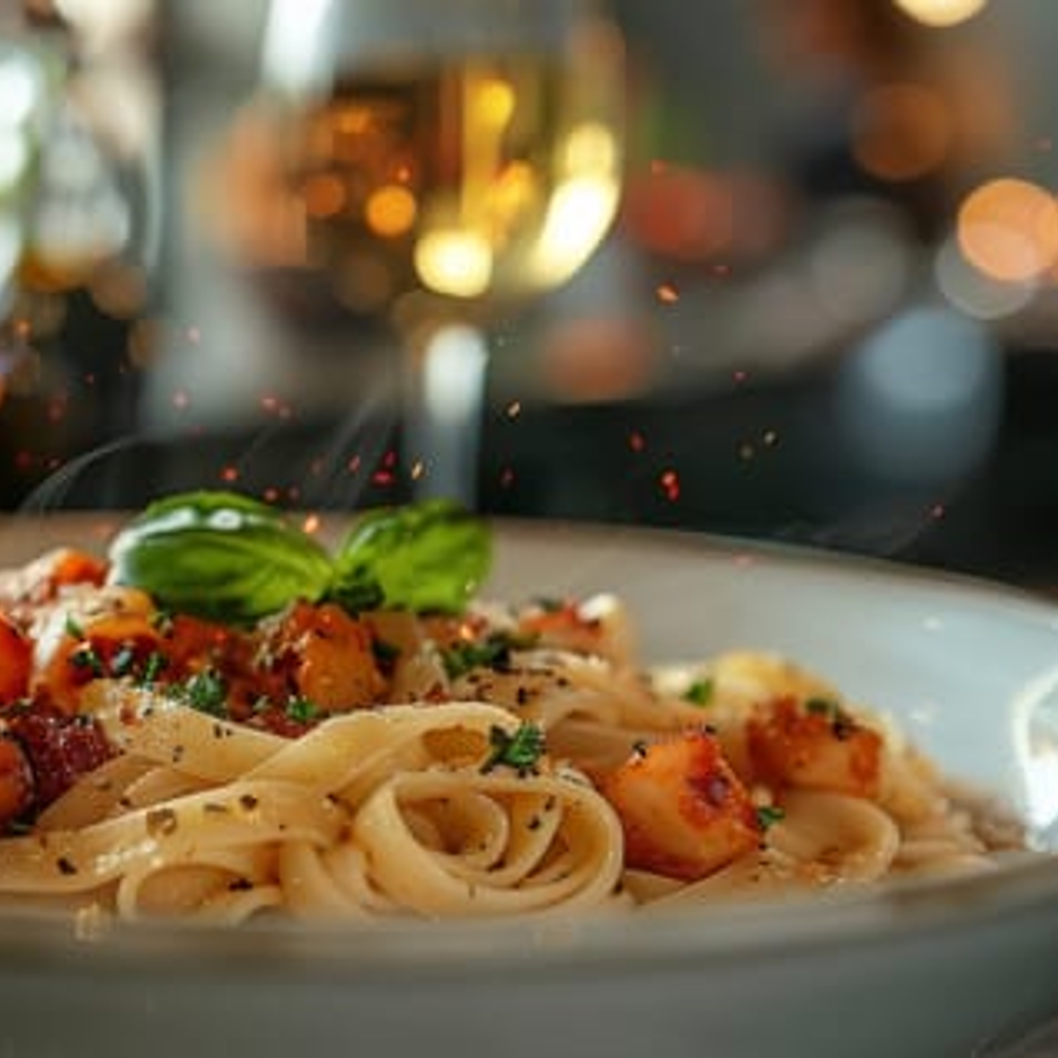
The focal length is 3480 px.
(1) the basil leaf garnish at (217,557), width
(in cm)
Solution: About 1.9 centimeters
(2) Please give distance of the basil leaf garnish at (217,557) from the fettuccine pasta at (284,760). (in cm)
Solution: About 4.3 centimeters
(3) Estimate how far from the lens the basil leaf garnish at (217,557) is. (in cm)
Solution: About 51.0 centimeters
